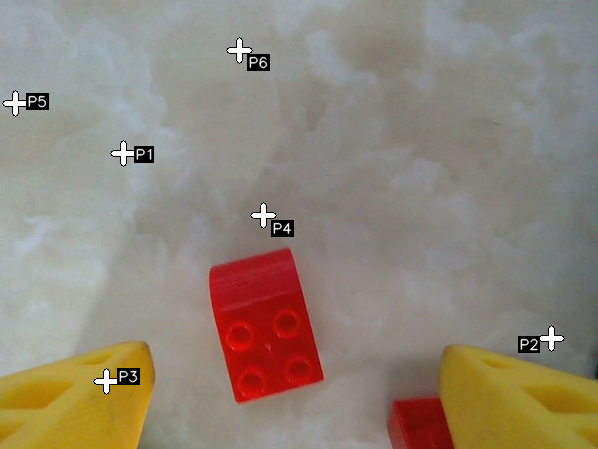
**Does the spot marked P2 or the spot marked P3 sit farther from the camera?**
spot marked P2

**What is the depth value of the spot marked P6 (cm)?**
14.8

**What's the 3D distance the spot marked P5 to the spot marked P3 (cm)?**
12.9

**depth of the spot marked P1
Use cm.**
14.5

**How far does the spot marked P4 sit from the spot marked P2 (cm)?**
12.9

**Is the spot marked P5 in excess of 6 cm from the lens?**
Yes

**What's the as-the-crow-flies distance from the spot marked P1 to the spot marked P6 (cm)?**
6.2

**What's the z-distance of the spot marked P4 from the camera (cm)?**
14.7

